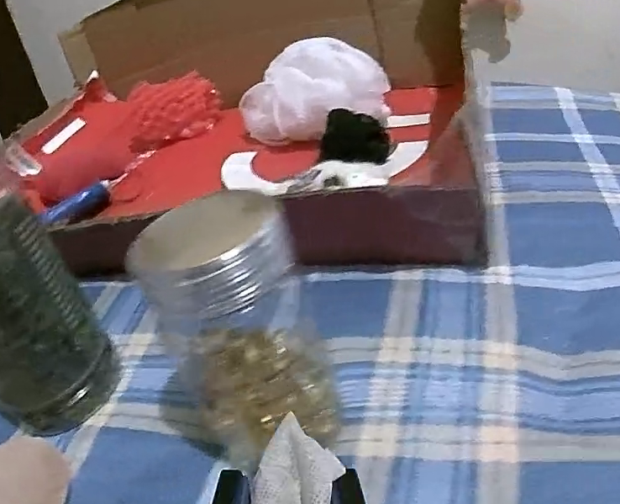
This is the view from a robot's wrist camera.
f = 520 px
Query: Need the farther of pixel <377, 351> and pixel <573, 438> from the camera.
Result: pixel <377, 351>
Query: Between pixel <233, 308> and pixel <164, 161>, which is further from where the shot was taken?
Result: pixel <164, 161>
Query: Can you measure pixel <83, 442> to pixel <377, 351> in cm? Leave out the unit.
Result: 11.8
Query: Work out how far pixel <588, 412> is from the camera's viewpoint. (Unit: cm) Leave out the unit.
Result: 13.9
